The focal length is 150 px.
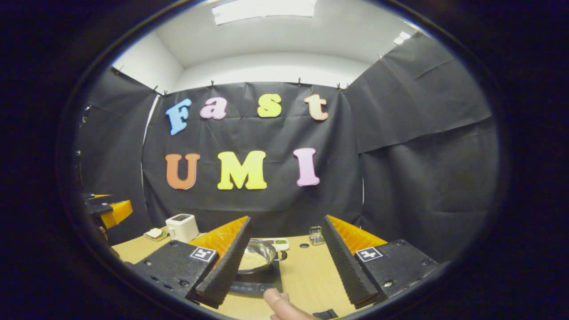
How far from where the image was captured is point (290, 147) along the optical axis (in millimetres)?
1085

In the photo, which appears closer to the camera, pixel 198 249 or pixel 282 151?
pixel 198 249

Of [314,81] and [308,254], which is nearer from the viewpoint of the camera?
[308,254]

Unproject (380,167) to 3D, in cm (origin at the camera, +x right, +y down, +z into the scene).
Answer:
(66.3, 3.6, 84.3)

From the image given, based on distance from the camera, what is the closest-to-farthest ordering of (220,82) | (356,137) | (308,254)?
(308,254) → (356,137) → (220,82)

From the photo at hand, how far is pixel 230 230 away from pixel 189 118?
1.35 m

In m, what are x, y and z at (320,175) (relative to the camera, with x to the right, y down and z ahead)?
(0.262, 0.106, 1.045)

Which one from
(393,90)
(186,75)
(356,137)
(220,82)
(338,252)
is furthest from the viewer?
(186,75)

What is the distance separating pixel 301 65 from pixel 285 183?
7.667 ft

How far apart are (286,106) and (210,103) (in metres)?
0.71

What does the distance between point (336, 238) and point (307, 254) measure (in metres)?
0.65

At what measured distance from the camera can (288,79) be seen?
4.292 feet

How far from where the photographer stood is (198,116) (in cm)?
105.7

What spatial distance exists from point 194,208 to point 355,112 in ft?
5.38

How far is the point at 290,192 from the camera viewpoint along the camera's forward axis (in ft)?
3.28

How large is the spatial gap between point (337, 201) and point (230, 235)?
102.7cm

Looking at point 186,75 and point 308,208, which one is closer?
point 308,208

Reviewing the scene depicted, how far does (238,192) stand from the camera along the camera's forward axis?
3.219 ft

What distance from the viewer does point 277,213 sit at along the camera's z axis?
966mm

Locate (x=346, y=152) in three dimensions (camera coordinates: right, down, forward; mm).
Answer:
(492, -92, 1086)

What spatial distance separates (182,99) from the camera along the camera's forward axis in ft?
3.56

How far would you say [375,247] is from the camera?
6.7 centimetres

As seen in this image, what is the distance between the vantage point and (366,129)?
3.219 feet
